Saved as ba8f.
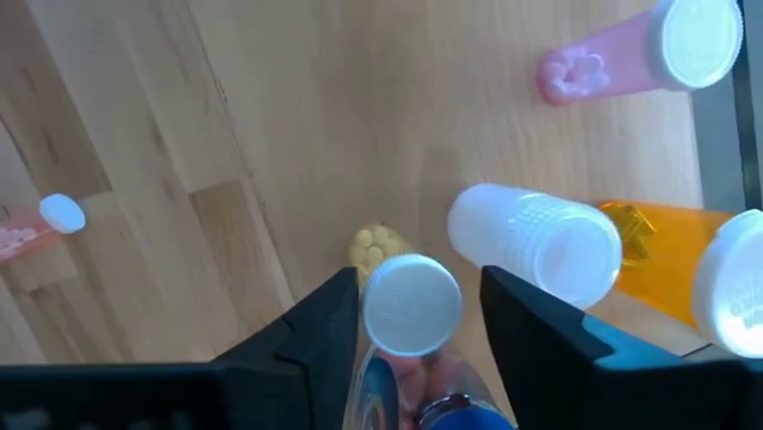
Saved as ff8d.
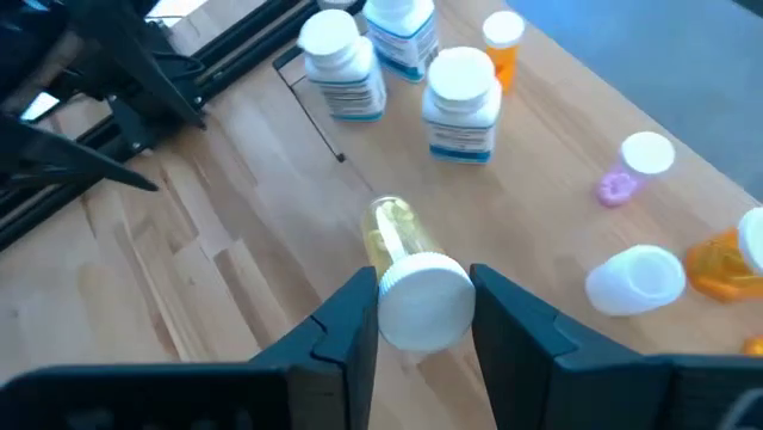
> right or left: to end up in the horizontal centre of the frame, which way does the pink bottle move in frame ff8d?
left
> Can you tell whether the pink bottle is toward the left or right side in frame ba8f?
left
